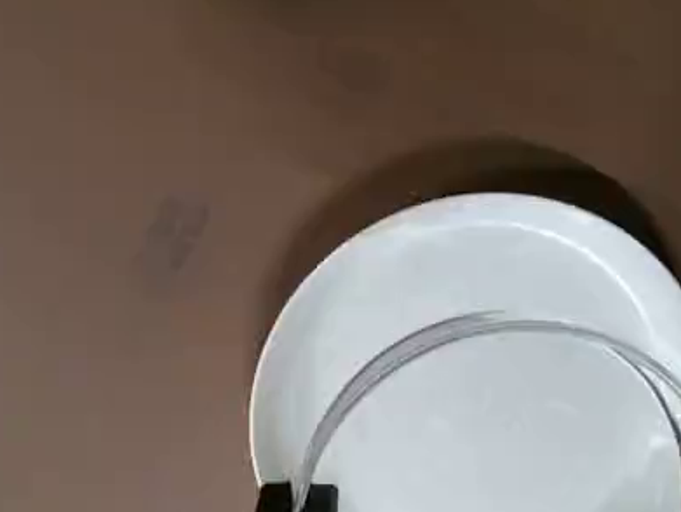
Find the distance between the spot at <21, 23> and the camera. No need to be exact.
10 inches
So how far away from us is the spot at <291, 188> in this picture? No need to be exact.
10 inches
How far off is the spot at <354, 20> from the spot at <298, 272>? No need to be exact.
4 inches
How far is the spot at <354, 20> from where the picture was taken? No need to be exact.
10 inches
